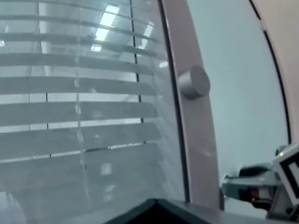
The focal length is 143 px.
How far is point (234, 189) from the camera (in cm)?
19.2
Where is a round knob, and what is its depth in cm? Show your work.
Position in the image: (193, 82)
Edges: (189, 69), (198, 98)
Apparent size = √((198 − 189)² + (98 − 69)²) = 30 px
True size ≈ 2.5 cm
Depth = focal length × true size / apparent size = 143 × 2.5 / 30 = 11.9 cm
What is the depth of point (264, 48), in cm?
54.8
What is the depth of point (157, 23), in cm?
12.9
